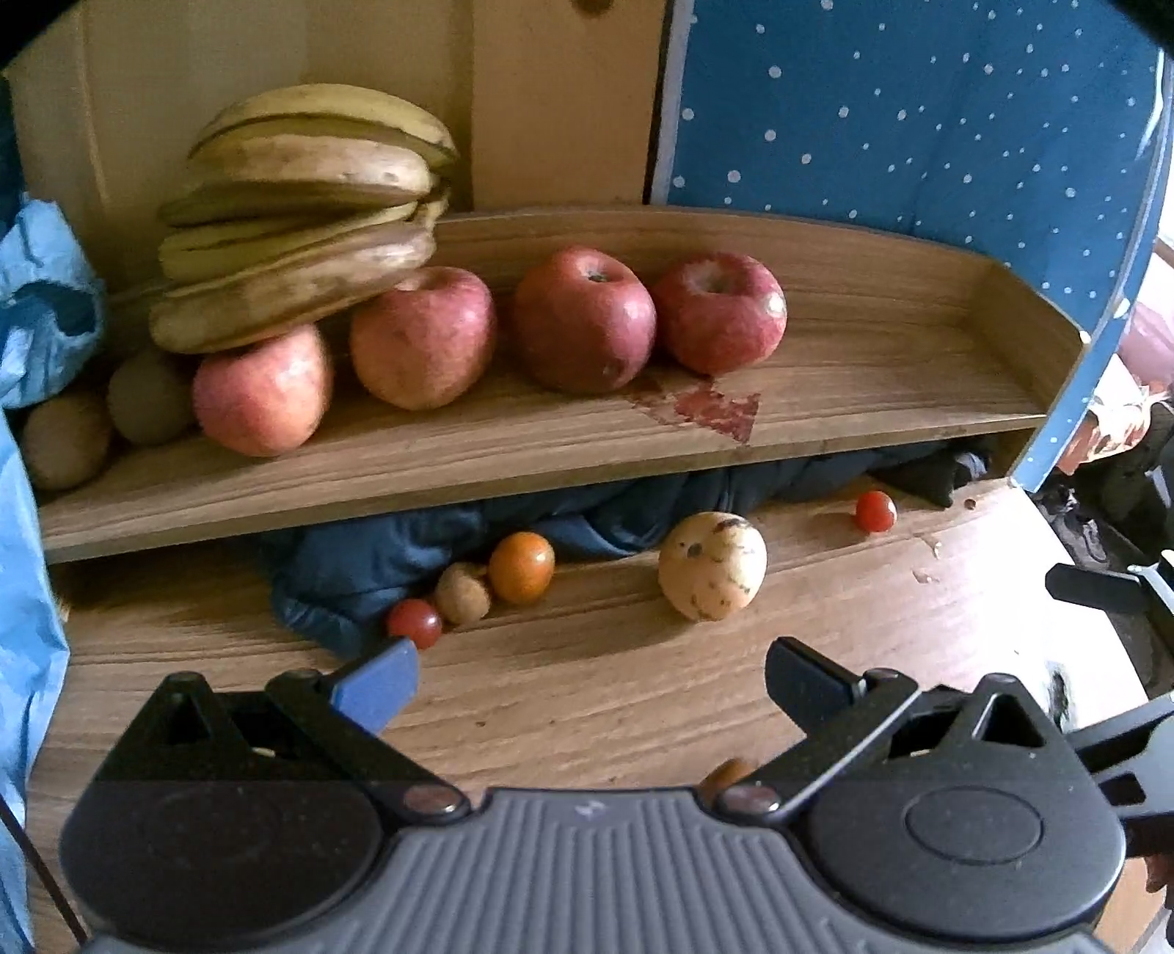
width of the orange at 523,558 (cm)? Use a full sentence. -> The real width of the orange at 523,558 is roughly 2.8 centimetres.
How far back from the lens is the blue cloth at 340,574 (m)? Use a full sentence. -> The z-distance from the camera to the blue cloth at 340,574 is 0.218 metres.
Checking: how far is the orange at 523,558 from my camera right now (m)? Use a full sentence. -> Measured from the camera, the orange at 523,558 is 0.237 metres away.
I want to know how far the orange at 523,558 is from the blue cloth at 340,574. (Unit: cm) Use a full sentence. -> Measured point to point, the orange at 523,558 and the blue cloth at 340,574 are 8.2 centimetres apart.
